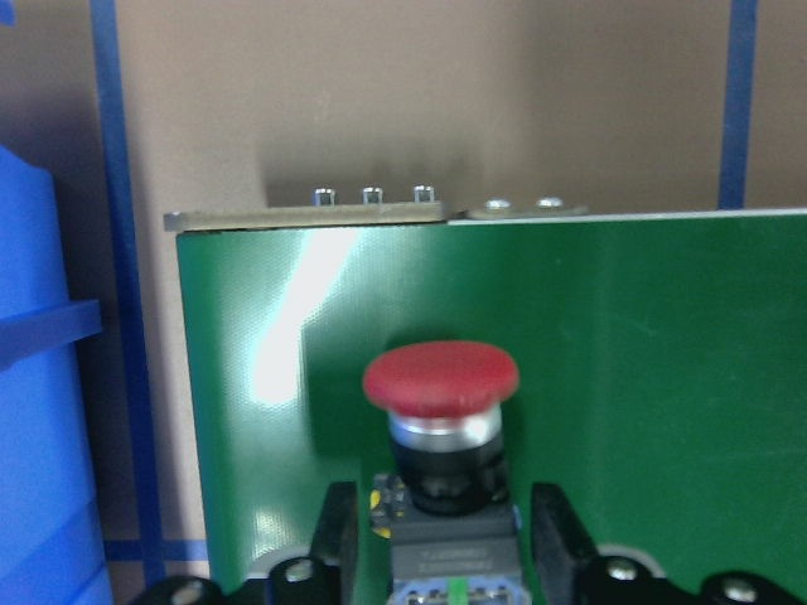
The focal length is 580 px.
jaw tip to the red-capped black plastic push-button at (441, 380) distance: 0.047m
